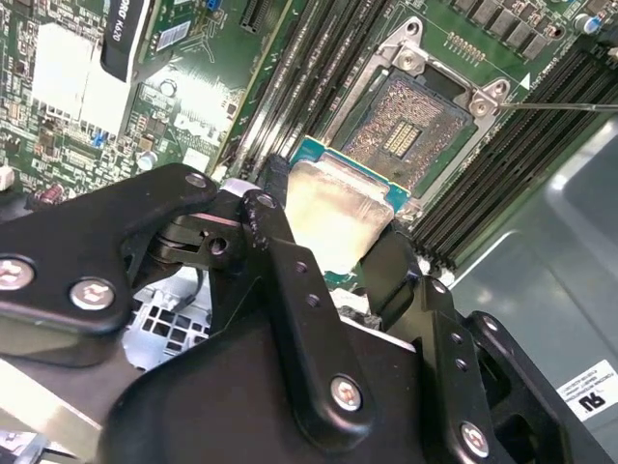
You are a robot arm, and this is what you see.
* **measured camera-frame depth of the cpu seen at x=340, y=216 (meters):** 0.143
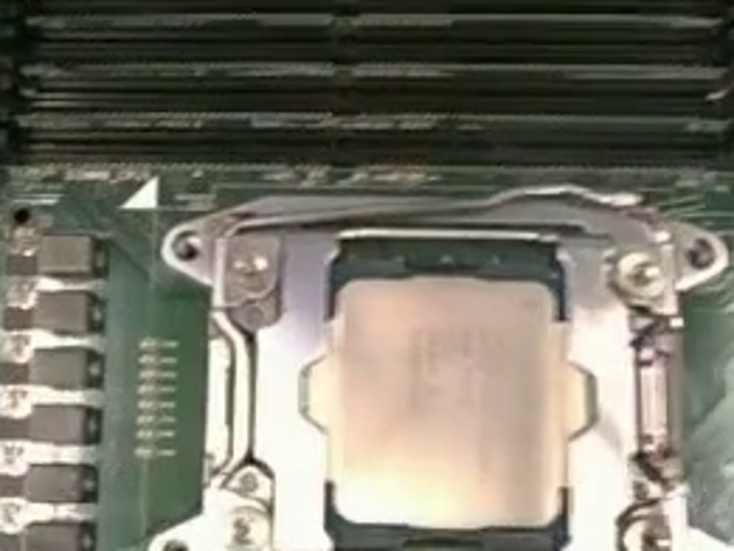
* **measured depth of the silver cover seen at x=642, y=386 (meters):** 0.200
